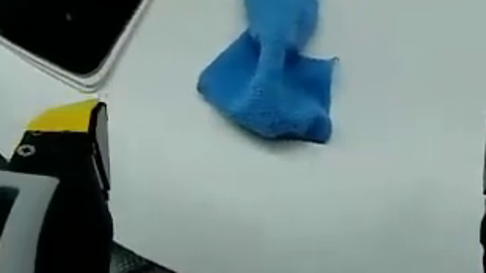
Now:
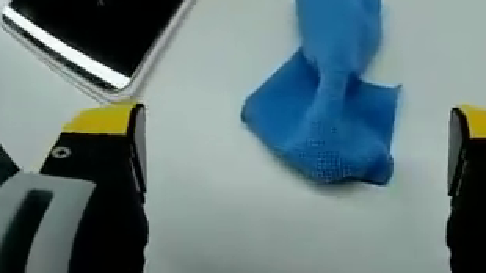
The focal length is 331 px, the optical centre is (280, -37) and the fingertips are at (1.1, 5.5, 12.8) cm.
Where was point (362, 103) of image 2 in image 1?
[302, 74]
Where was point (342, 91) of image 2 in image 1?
[281, 61]
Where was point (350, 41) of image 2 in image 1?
[289, 21]
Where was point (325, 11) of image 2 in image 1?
out of view
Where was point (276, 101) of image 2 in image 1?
[227, 73]
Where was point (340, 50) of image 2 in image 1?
[280, 28]
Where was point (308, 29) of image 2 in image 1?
[253, 12]
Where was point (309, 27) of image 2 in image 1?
[254, 11]
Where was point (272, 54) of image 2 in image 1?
[222, 34]
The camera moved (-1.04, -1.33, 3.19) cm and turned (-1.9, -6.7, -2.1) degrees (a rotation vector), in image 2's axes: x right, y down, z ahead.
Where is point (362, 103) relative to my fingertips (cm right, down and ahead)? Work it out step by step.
In image 1: (302, 74)
Lens distortion: too large to triangulate
Depth by eye ≈ 16.1 cm
Right of the camera ≈ 4.4 cm
Down from the camera ≈ 7.5 cm
From the fingertips = (right, down, depth) - fingertips = (4.4, 7.5, 16.1) - (1.1, 5.5, 12.8) = (3.3, 2.0, 3.3) cm
Between the fingers? no
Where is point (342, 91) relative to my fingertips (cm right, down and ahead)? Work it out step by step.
In image 1: (281, 61)
Lens distortion: too large to triangulate
Depth by eye ≈ 14.9 cm
Right of the camera ≈ 3.0 cm
Down from the camera ≈ 6.2 cm
From the fingertips = (right, down, depth) - fingertips = (3.0, 6.2, 14.9) - (1.1, 5.5, 12.8) = (1.9, 0.7, 2.1) cm
Between the fingers? no
